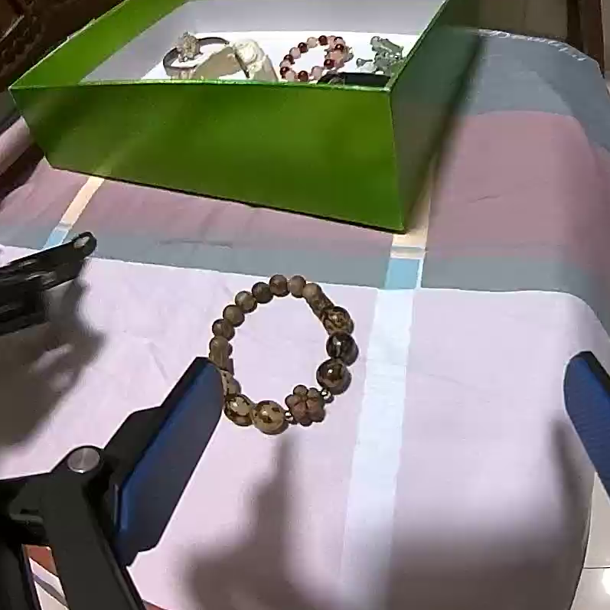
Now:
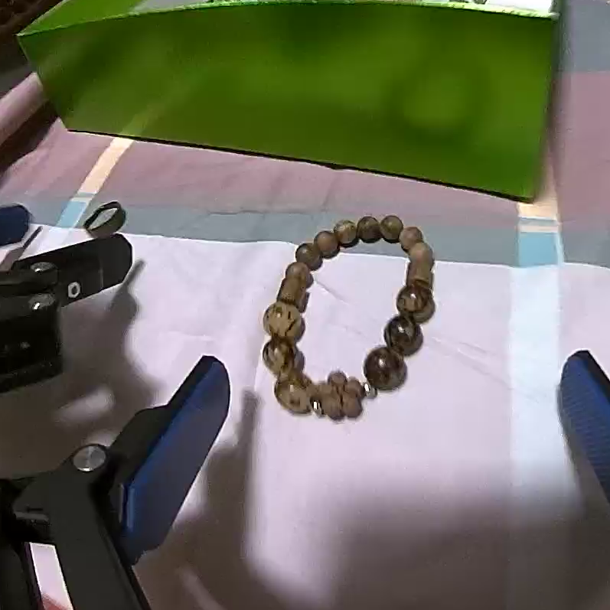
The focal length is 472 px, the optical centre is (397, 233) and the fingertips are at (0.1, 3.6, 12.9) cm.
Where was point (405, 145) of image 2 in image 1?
[307, 188]
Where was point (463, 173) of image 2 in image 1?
[351, 211]
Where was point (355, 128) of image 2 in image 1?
[269, 175]
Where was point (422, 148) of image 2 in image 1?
[321, 190]
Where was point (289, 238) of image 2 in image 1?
[213, 267]
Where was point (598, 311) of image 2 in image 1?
[448, 327]
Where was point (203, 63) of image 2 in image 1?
[149, 122]
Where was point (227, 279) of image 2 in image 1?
[166, 297]
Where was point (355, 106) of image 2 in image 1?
[269, 157]
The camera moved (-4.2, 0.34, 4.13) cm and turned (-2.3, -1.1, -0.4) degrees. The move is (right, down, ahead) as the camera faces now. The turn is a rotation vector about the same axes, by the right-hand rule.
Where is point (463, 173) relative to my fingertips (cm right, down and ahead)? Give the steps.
Match in image 1: (351, 211)
Lens distortion: small
Without the rotation = (351, 211) rotated by (2.3, 1.1, 0.4) degrees = (360, 192)
Parallax in x = 360 - 463 = -103 px
Pixels from centre = 360 - 397 = -37 px
Depth = (focal length * move right - pixels from centre * move ahead) / parallax = (472 * (-4.2) - (-37) * 4.13) / (-103) = (-1982.4 - (-152.81)) / (-103) = -1829.59 / (-103) = 17.8 cm
Right of the camera = (x - centre x) * depth / focal length = (463 - 397) * 17.8 / 472 = 2.5 cm
Down from the camera = (y - centre y) * depth / focal length = (173 - 233) * 17.8 / 472 = -2.3 cm
From the fingertips = (right, down, depth) - fingertips = (2.5, -2.3, 17.8) - (0.1, 3.6, 12.9) = (2.4, -5.9, 4.9) cm
Is that point where the fingertips would close? no
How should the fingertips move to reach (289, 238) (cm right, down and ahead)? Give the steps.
Match in image 1: (213, 267)
Lens distortion: too large to triangulate
Estimated depth ~ 16.8 cm
Right of the camera = (x - centre x) * depth / focal length = (289 - 397) * 16.8 / 472 = -3.8 cm
Down from the camera = (y - centre y) * depth / focal length = (238 - 233) * 16.8 / 472 = 0.2 cm
From the fingertips = (right, down, depth) - fingertips = (-3.8, 0.2, 16.8) - (0.1, 3.6, 12.9) = (-3.9, -3.4, 3.9) cm
Is that point where the fingertips would close? no
